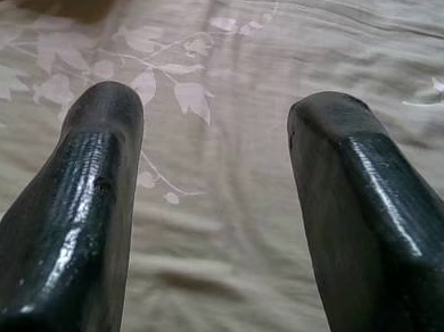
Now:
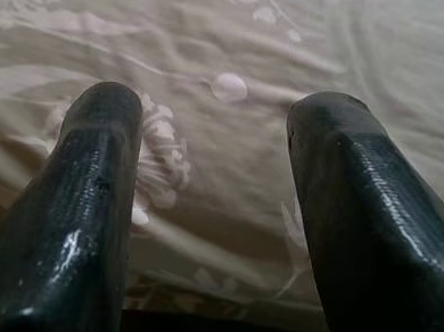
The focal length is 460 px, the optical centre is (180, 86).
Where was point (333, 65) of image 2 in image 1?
[210, 223]
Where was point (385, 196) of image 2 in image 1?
on the gripper
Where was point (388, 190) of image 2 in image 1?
on the gripper
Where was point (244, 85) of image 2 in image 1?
hidden
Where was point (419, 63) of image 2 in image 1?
[295, 205]
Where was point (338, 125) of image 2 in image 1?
on the gripper
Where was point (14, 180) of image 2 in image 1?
out of view
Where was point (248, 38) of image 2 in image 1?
hidden
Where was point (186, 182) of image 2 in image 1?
out of view
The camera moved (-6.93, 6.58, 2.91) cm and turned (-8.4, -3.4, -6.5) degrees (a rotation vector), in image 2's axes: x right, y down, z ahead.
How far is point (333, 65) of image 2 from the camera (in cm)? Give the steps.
In image 1: (210, 223)
Lens distortion: small
Corrected for the turn = (210, 223) rotated by (8.4, 3.4, 6.5) degrees = (225, 157)
Parallax in x = 225 - 333 = -108 px
Pixels from centre = 225 - 180 = 45 px
Depth = (focal length × move right - pixels from centre × move ahead) / parallax = (460 × (-6.93) - 45 × 2.91) / (-108) = (-3187.8 - 130.95) / (-108) = -3318.75 / (-108) = 30.7 cm
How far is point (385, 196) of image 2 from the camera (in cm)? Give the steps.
In image 1: it moves with the camera, so can't triangulate
Depth by eye ≈ 6.2 cm
